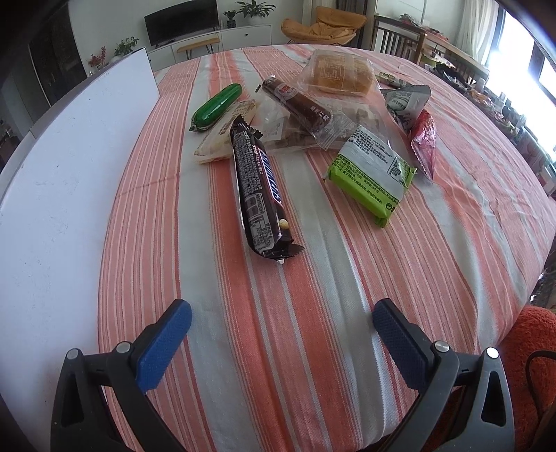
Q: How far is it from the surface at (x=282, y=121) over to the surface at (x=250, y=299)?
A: 14.4 cm.
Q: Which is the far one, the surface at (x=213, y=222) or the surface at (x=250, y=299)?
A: The surface at (x=213, y=222).
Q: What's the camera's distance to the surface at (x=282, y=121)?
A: 16.4 cm.
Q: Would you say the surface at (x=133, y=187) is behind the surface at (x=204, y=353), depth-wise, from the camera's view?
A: Yes.
